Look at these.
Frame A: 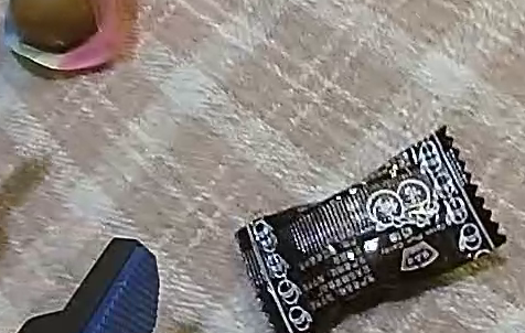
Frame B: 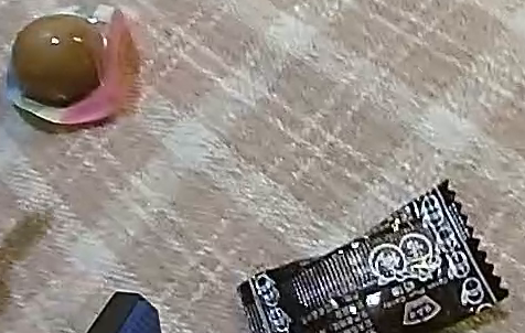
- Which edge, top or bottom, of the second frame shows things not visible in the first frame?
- Top.
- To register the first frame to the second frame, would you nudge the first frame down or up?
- Down.
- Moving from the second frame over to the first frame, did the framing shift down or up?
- Down.
